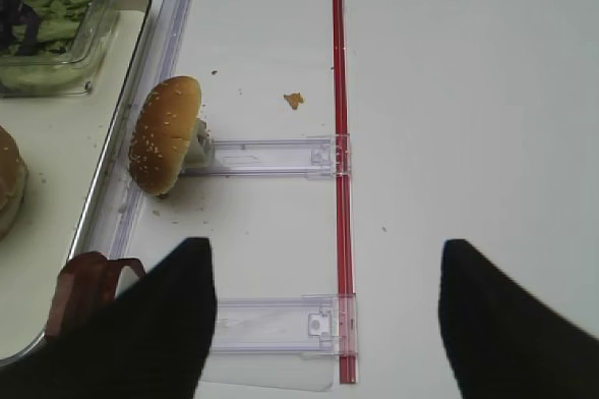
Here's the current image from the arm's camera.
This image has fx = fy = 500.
If I wanted my jaws lined up with the crumb located at column 294, row 100, how far would I slide sideways (centimetres)? Positive means right.
=> -3
Tell me how much farther the gripper must advance to line up with the crumb located at column 294, row 100. In centimetres, please.
=> 33
